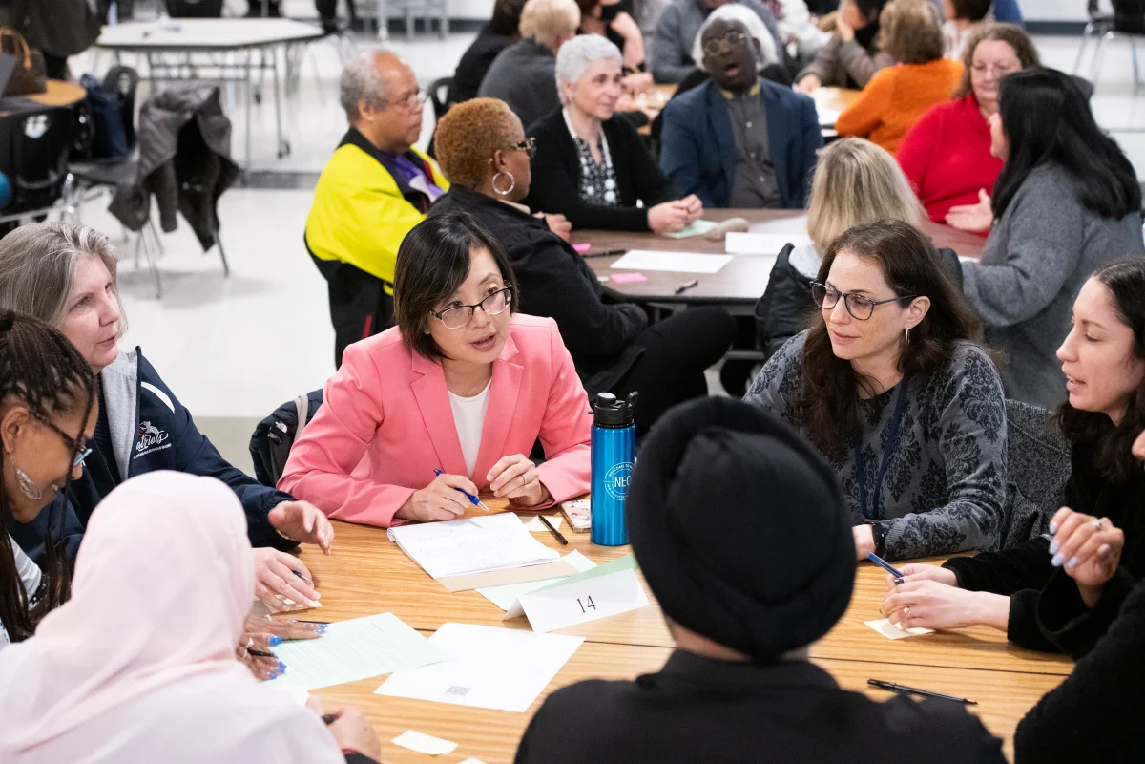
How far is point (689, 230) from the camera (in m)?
4.93
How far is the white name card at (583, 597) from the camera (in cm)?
212.1
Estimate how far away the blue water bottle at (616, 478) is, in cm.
233.2
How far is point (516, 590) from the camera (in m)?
2.19
